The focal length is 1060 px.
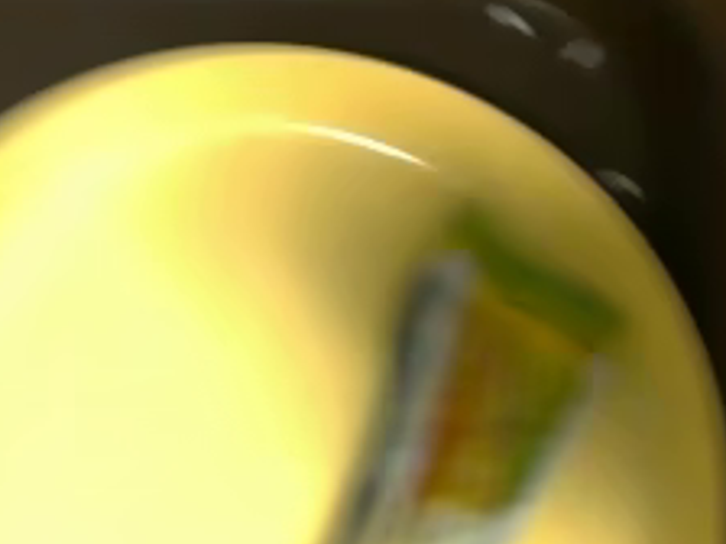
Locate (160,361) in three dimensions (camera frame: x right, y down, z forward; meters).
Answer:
(-0.046, 0.020, 0.233)

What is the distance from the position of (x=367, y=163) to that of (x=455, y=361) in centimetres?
4.9

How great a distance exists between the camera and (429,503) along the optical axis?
22.1cm

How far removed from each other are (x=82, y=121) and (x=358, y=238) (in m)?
0.068

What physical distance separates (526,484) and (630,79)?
0.099 metres

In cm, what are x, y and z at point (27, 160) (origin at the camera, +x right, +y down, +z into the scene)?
(-7.7, -2.6, 23.3)

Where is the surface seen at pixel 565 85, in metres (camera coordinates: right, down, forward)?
(0.046, -0.043, 0.260)

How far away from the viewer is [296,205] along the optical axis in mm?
244

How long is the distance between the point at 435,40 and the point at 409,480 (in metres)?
0.107

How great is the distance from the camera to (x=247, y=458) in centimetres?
22.8

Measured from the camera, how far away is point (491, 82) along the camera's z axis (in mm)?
260

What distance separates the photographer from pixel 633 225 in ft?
0.755

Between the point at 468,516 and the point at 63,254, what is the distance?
0.107 meters

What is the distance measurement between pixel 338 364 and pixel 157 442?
0.044m

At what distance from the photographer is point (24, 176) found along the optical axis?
0.234 meters

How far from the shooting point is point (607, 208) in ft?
0.751

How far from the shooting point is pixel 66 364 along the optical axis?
9.13 inches

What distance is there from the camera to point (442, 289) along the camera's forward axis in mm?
236
